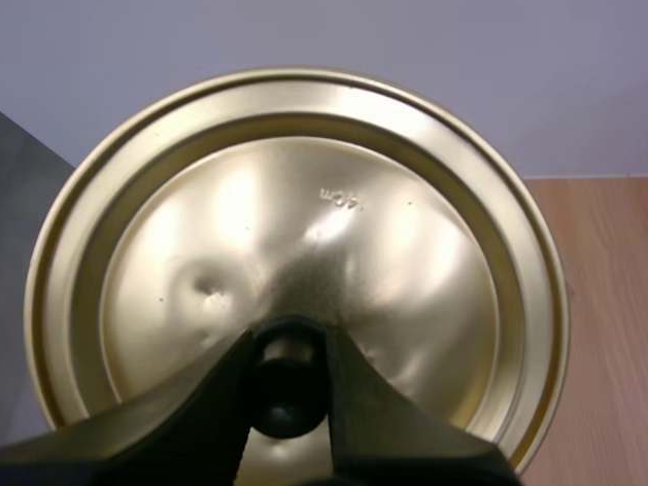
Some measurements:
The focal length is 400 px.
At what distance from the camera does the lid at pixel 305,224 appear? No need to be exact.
~15 centimetres

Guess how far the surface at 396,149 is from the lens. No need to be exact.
~14 centimetres

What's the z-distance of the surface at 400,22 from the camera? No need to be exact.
~26 centimetres

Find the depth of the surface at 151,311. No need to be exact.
~15 centimetres

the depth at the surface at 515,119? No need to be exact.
~34 centimetres

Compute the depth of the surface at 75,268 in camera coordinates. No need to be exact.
~14 centimetres

